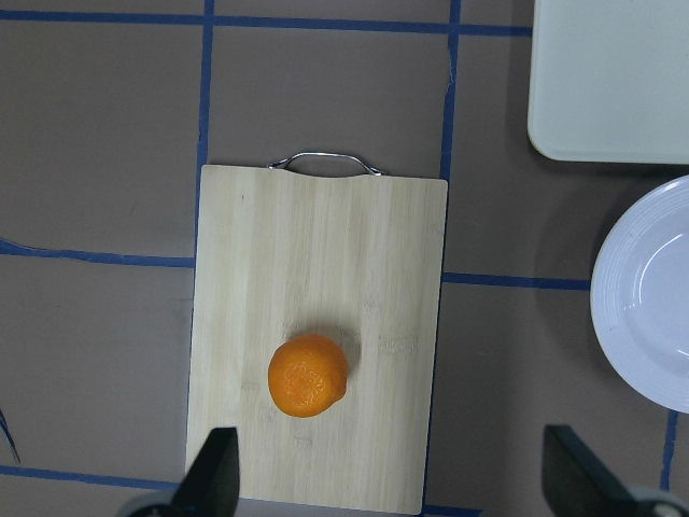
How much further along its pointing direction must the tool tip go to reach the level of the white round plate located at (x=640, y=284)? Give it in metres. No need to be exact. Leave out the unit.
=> 0.32
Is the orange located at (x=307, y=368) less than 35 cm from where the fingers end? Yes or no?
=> Yes.
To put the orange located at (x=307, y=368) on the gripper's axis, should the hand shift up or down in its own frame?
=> down
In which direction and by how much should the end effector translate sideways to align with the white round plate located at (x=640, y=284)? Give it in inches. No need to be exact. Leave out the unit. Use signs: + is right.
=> 10
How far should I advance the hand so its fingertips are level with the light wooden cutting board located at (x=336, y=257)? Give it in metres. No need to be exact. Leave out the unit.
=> 0.33
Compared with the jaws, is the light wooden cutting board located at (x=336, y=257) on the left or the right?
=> left
